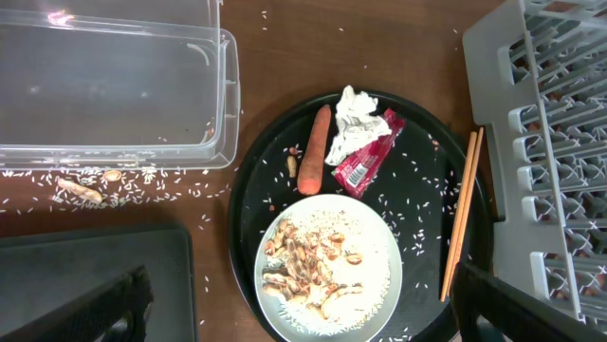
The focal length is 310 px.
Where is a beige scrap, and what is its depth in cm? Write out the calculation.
Pixel: (87, 194)
Opposite edges: (58, 182), (101, 199)
Span in the image = √((101 − 58)² + (199 − 182)²) = 46 px
Real span ≈ 5.1 cm
Depth = focal length × real span / span in the image = 310 × 5.1 / 46 = 34.4 cm
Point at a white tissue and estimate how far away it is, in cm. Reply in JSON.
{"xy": [361, 127], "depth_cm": 40.9}
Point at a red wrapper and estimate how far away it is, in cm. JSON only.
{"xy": [355, 172], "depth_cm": 41.5}
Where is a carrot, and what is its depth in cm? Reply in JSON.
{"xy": [310, 169], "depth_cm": 38.3}
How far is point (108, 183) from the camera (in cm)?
35.9
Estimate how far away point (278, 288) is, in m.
0.366
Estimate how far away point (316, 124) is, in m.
0.407
